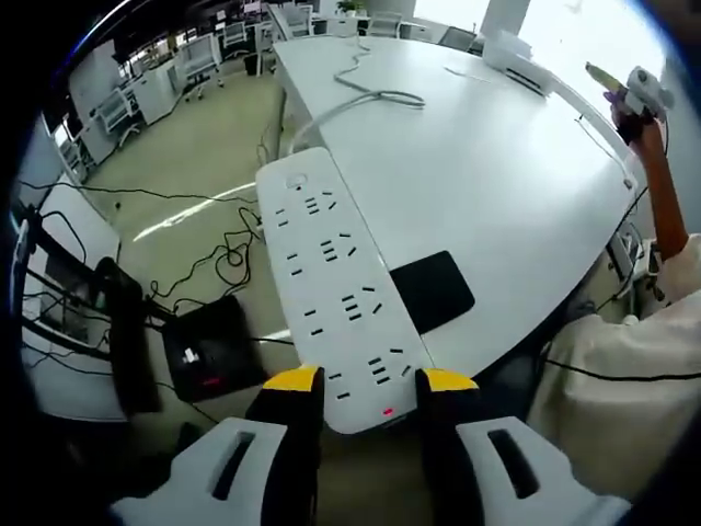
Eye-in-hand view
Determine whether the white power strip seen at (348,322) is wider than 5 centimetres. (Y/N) Y.
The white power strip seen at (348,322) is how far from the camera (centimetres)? 13.6 centimetres or so.
